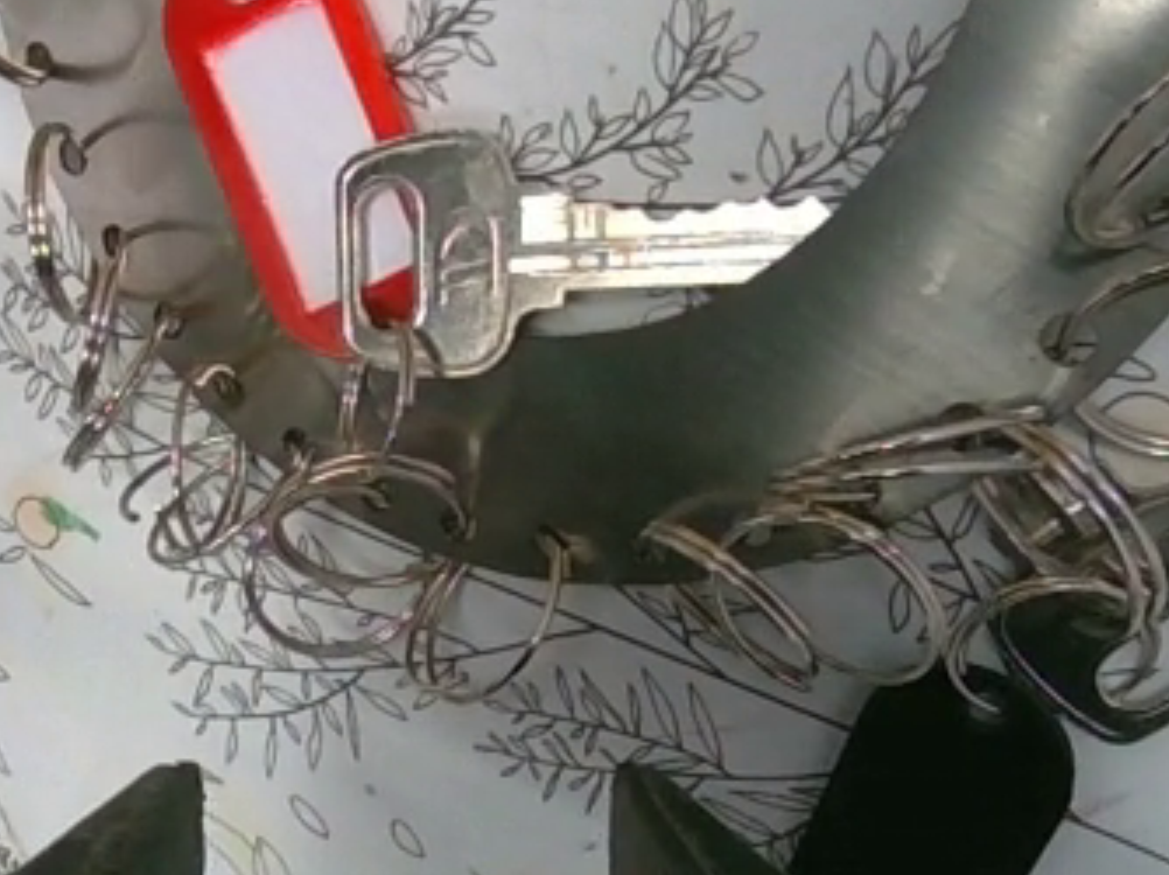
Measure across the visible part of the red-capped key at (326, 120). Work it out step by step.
Actual size ≈ 2.1 cm
Edges: (215, 165), (394, 93)
Apparent size = sqrt((394 - 215)^2 + (165 - 93)^2) = 193 px
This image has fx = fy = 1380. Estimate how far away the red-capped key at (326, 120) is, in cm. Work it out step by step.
Depth = focal length * actual size / apparent size = 1380 * 2.1 / 193 = 15.0 cm
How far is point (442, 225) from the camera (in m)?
0.145
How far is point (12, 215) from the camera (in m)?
0.178
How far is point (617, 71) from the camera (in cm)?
13.4
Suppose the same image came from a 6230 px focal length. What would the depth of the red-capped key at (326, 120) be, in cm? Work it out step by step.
Depth = focal length * actual size / apparent size = 6230 * 2.1 / 193 = 67.8 cm
